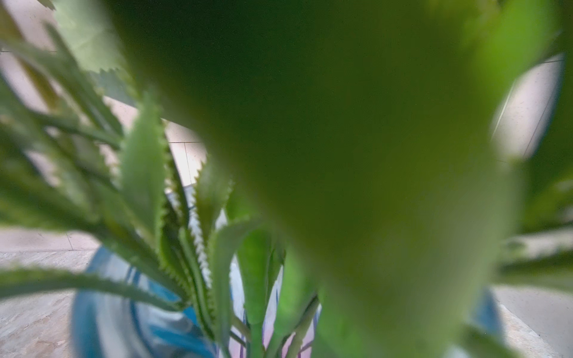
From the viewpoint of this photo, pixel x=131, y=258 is 7.3 centimetres away.
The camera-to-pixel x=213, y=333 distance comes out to 7.3 centimetres.
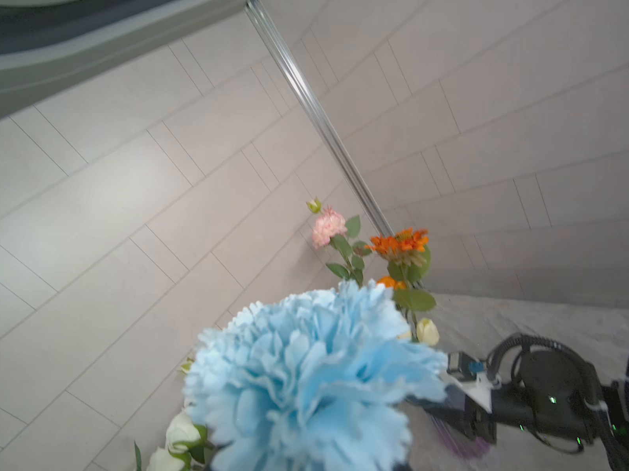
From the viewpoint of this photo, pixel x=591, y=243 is 57.1 centimetres away.
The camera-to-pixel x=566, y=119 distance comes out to 48.0 centimetres.
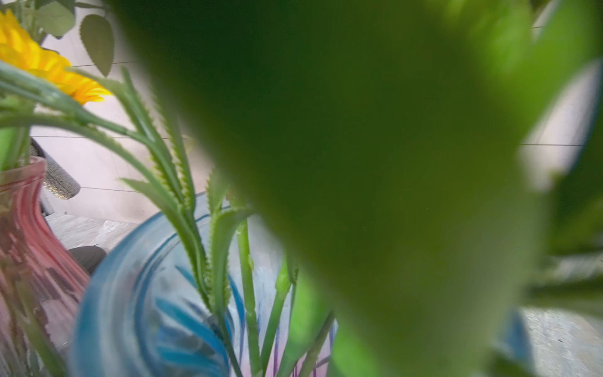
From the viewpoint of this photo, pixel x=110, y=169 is 46.8 centimetres away.
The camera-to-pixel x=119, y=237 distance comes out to 50.0 centimetres.
